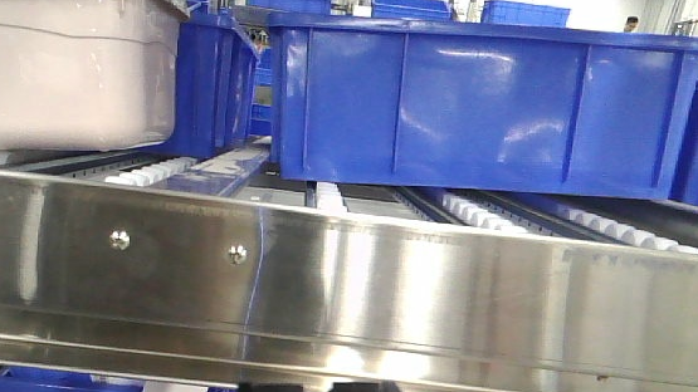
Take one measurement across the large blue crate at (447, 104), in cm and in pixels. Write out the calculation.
True size ≈ 42.5 cm
Edge pixels: (272, 95), (686, 118)
Size in pixels = √((686 - 272)² + (118 - 95)²) = 415 px
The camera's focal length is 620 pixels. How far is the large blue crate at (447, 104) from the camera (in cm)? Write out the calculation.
Depth = focal length · true size / size in pixels = 620 · 42.5 / 415 = 63.5 cm
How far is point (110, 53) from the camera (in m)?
0.518
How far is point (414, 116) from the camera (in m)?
0.655
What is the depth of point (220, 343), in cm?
31.8
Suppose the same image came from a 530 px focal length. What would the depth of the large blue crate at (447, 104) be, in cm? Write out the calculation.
Depth = focal length · true size / size in pixels = 530 · 42.5 / 415 = 54.3 cm
